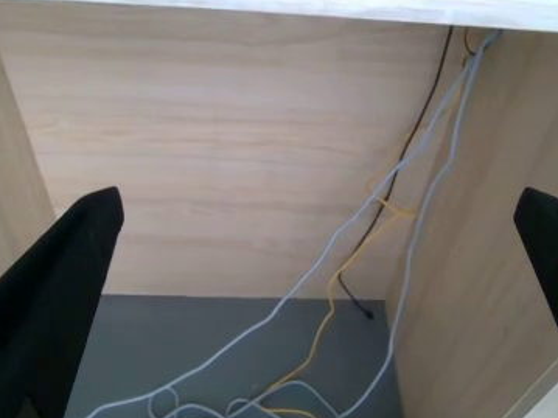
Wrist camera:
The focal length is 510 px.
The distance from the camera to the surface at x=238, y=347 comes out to 130.5 cm.
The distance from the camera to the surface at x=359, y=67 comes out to 93.2 cm.
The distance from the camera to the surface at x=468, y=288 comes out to 91.0 cm.
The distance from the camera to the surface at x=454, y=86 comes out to 92.3 cm.
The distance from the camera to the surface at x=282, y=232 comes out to 122.7 cm.
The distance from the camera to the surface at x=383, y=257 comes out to 127.9 cm.
